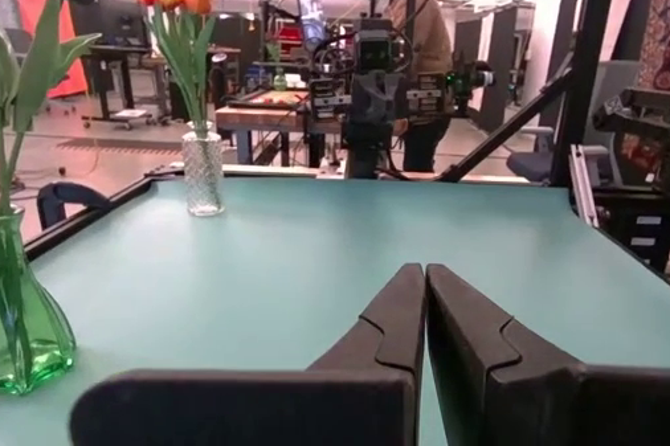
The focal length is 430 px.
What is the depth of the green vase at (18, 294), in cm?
30.2
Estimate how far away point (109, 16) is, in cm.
522.8
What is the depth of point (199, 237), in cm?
55.6
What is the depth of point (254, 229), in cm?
58.9
